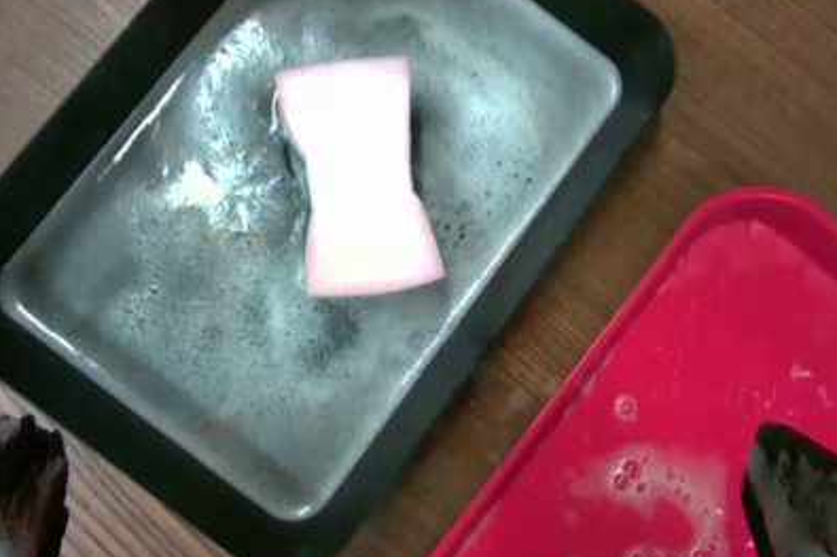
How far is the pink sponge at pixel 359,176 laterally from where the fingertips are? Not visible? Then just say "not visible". left: 1.7 centimeters
